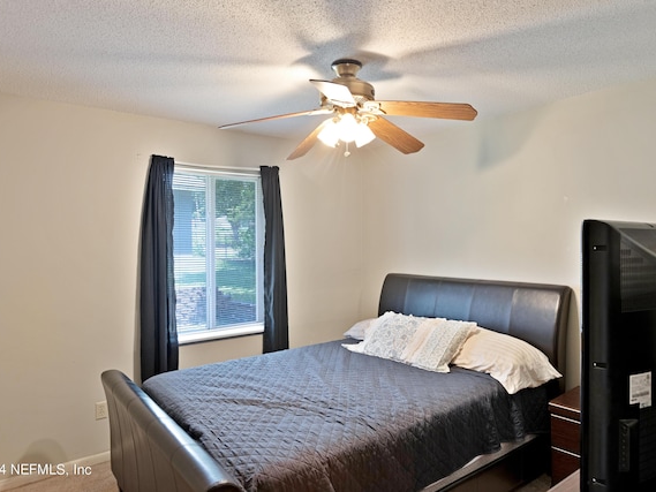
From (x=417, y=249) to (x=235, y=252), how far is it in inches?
63.0

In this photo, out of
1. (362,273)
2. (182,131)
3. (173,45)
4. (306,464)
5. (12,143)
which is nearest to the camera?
(306,464)

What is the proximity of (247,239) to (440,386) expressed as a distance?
2081 millimetres

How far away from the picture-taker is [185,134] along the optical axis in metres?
3.44

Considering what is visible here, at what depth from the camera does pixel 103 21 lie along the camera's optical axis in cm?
185

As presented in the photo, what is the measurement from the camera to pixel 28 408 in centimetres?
283

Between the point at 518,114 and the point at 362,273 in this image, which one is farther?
the point at 362,273

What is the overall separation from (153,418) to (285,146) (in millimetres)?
2672

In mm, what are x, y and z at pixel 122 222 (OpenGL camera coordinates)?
(-1465, 165, -3178)

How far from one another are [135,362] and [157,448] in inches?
67.5

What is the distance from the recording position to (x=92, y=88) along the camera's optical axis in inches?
105

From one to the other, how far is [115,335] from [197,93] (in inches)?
69.9

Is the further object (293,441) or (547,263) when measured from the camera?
(547,263)

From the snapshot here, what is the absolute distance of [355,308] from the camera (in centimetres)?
448

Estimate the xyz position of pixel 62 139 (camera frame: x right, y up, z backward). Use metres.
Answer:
(-1.75, 0.70, -2.94)

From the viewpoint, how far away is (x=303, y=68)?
2.36 metres

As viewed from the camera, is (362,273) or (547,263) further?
(362,273)

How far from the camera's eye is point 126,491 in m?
2.29

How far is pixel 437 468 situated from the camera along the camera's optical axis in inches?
82.3

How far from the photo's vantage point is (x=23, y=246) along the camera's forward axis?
282 cm

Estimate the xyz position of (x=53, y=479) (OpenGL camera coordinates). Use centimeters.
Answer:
(-177, -151, -287)

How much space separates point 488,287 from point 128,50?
108 inches

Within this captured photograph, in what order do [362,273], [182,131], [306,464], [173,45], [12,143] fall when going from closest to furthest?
1. [306,464]
2. [173,45]
3. [12,143]
4. [182,131]
5. [362,273]
